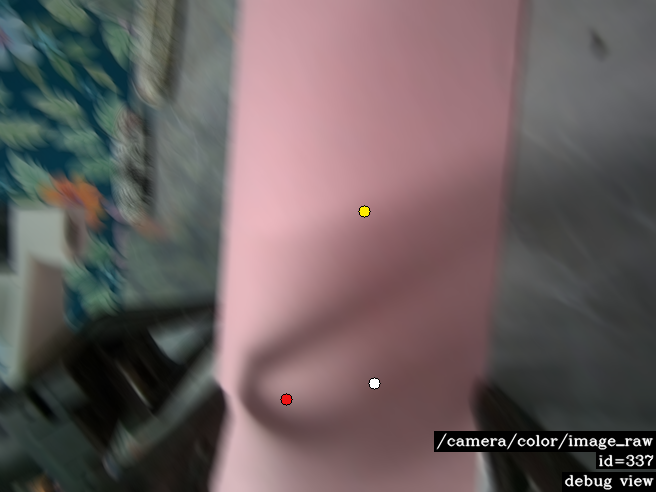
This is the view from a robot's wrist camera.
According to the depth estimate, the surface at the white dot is 10 centimeters from the camera.
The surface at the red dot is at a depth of 10 centimeters.
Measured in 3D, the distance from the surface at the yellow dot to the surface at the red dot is 7 centimeters.
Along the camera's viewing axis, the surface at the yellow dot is 9 centimeters out.
